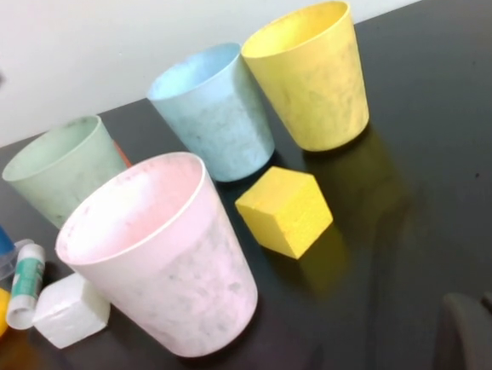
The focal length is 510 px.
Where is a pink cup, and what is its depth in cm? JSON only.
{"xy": [161, 254], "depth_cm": 21.3}
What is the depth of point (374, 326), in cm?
24.1
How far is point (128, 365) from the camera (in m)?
0.287
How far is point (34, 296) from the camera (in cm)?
36.1
